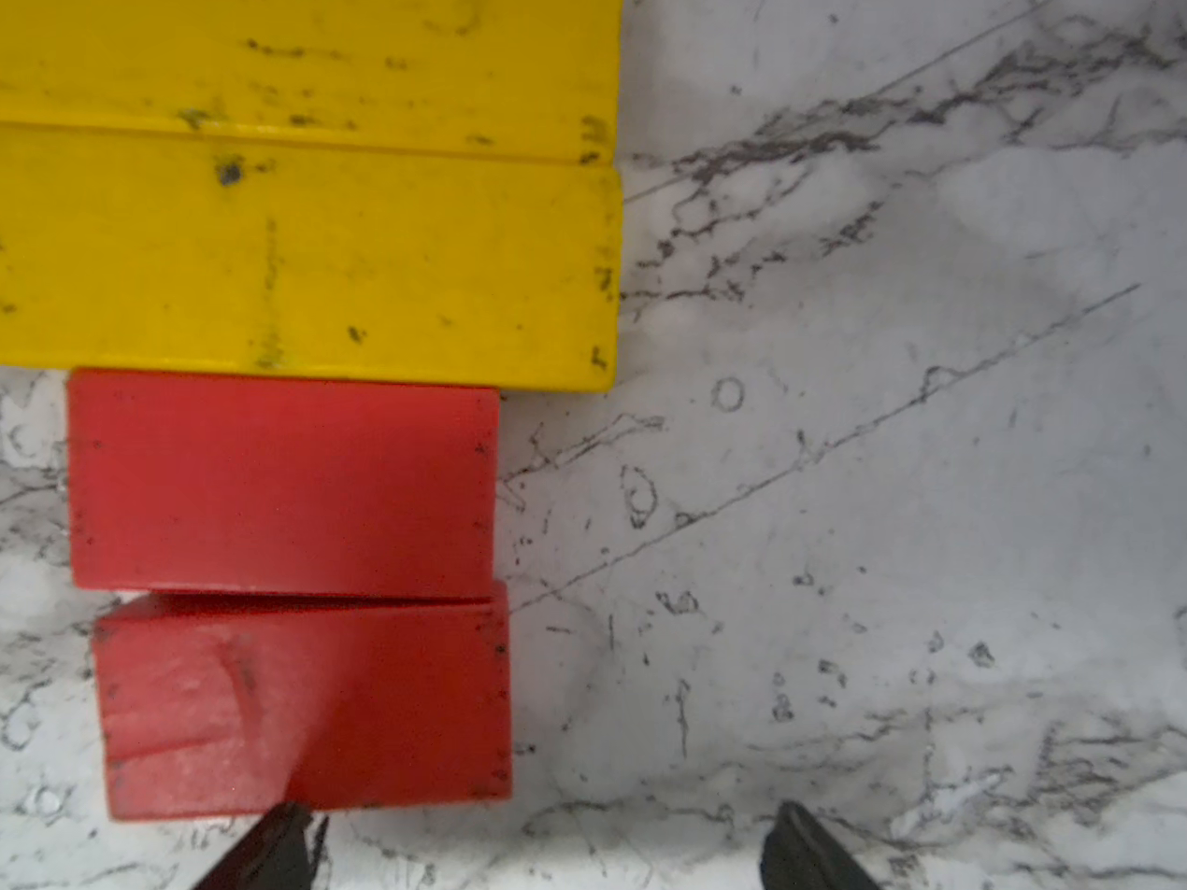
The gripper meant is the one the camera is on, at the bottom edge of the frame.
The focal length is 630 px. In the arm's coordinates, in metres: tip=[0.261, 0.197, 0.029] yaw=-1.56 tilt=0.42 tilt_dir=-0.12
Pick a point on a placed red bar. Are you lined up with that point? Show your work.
Placed red bar: pixel (237, 487)
Where the gripper would land: (542, 790)
Error right in the picture ≈ -0.045 m
Error up in the picture ≈ 0.051 m
Picture right, in the arm's axes = (cos(yaw), sin(yaw)) = (cos(-1.56), sin(-1.56)) = (0.011, -1.000)
Picture up, in the arm's axes = (-sin(yaw), cos(yaw)) = (1.000, 0.011)
Move = error right × picture right + error up × picture up = -0.045 × (0.011, -1.000) + 0.051 × (1.000, 0.011) = (0.051, 0.046) m
Goal = tip + move = (0.261, 0.197) + (0.051, 0.046) = (0.312, 0.243) m
Length of the move = √(0.051² + 0.046²) = 0.069 m
Lined up (within 0.02 m)? 0.069 ≥ 0.02, so no
